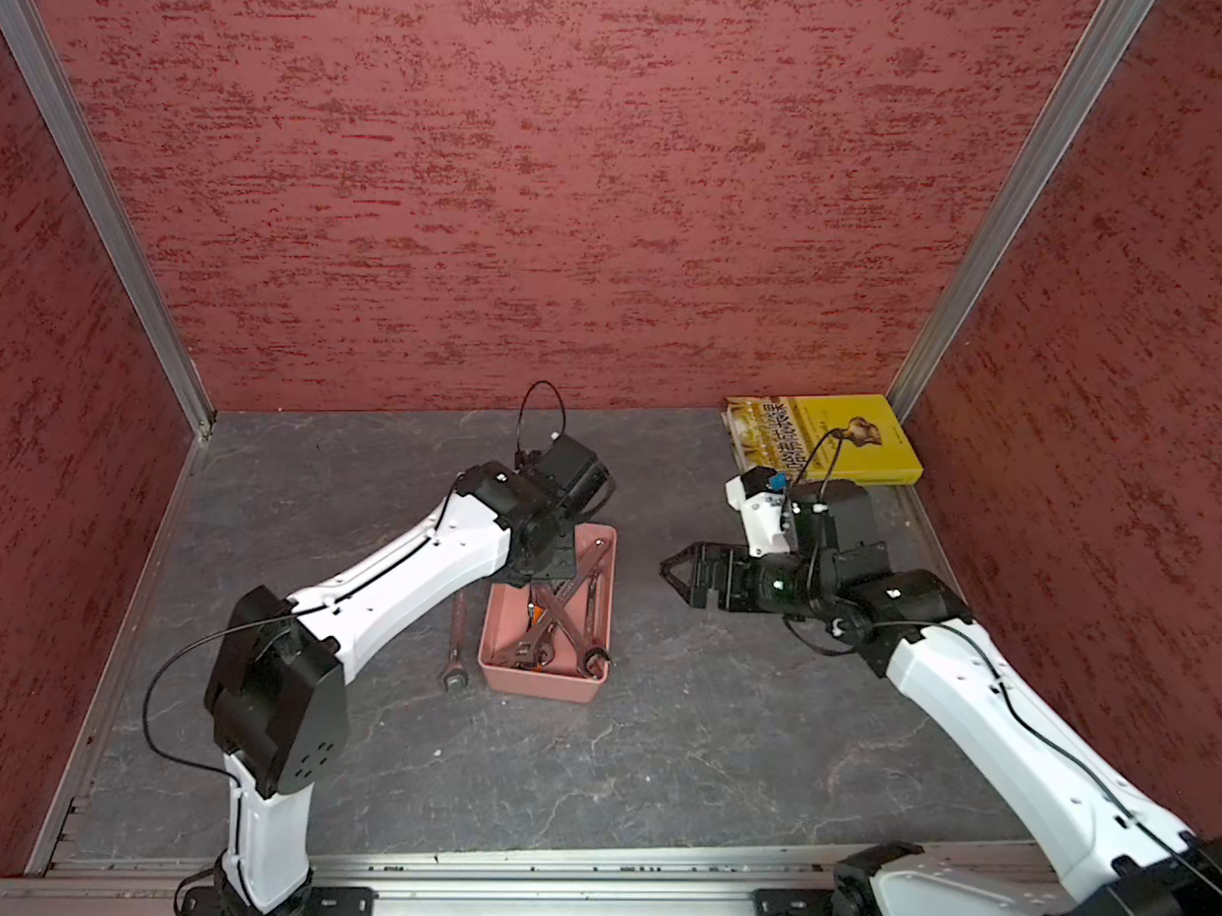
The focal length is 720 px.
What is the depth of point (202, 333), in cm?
114.2
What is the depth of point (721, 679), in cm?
94.0
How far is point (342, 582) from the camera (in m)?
0.523
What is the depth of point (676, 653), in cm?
96.3
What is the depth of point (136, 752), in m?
0.872
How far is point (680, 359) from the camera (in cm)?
118.3
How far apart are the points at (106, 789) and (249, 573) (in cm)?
31.5
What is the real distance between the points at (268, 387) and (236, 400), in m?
0.069
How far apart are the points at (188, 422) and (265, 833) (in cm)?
85.6
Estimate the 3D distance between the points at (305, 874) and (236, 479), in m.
0.666
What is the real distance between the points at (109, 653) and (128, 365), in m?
0.411
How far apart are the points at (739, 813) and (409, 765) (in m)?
0.390
